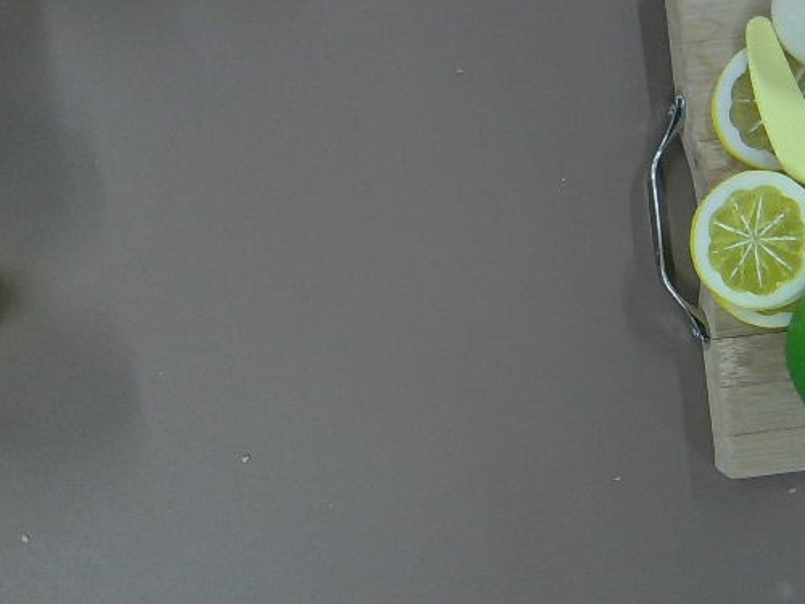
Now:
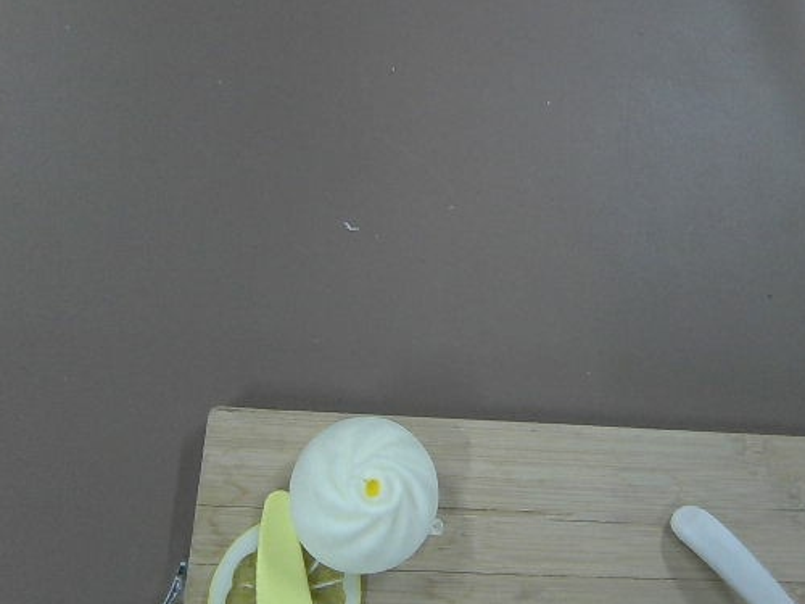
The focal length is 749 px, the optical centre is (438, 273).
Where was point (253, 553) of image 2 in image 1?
[745, 72]
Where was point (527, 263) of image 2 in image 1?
out of view
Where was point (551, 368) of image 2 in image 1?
out of view
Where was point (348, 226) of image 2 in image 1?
out of view
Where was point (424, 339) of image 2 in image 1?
out of view
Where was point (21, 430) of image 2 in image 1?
[496, 12]
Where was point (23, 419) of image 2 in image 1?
[494, 2]
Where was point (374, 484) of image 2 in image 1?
out of view
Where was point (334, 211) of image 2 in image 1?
out of view
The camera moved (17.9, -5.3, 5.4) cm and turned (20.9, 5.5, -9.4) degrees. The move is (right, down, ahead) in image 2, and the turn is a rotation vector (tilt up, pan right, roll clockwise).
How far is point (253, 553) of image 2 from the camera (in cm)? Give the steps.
Match in image 1: (745, 72)
Lens distortion: small
Corrected for the turn = (745, 72) rotated by (-20.9, -5.5, 9.4) degrees = (664, 395)
Disparity in x = 664 − 253 = 411 px
Pixels from centre = 664 − 438 = 226 px
Depth = (focal length × move right − pixels from centre × move ahead) ÷ disparity = (749 × 17.9 − 226 × 5.4) ÷ 411 = (13407.1 − 1220.4) ÷ 411 = 12186.7 ÷ 411 = 29.7 cm
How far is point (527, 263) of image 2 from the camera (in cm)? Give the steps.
Match in image 1: out of view, so can't triangulate
Depth ≈ 37.8 cm
